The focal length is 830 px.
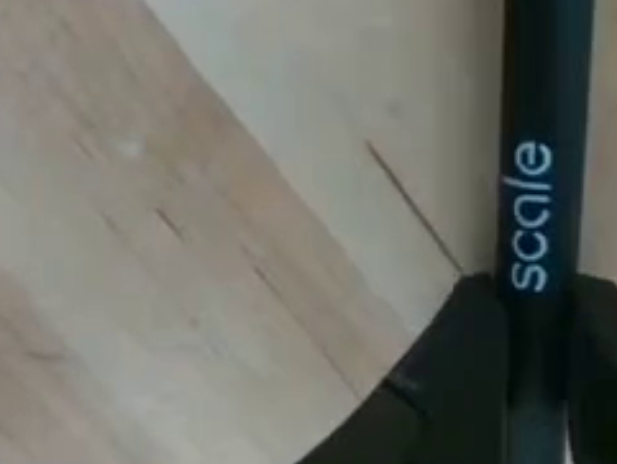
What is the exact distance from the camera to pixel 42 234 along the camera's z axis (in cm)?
11.5

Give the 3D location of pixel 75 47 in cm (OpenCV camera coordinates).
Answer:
(-2.7, -2.2, 10.3)

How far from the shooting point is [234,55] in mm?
98

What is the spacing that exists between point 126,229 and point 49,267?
1.3cm

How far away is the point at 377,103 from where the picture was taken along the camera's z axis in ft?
0.310

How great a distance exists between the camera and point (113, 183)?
4.29 inches

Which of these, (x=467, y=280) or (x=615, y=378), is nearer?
(x=615, y=378)

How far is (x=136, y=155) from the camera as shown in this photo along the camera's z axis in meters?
0.106

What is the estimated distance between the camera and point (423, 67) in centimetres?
9.1

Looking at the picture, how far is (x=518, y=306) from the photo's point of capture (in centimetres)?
9.1

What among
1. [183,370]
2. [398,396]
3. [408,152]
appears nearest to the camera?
[398,396]

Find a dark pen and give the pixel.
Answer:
(536, 6)

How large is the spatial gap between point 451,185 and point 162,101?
3.6cm

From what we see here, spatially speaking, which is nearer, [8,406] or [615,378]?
[615,378]

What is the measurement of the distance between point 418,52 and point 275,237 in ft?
0.097

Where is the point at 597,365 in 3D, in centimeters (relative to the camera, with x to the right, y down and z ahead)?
(2.9, 1.4, 8.2)

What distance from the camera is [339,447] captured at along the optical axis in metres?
0.066

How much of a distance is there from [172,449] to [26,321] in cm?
2.6
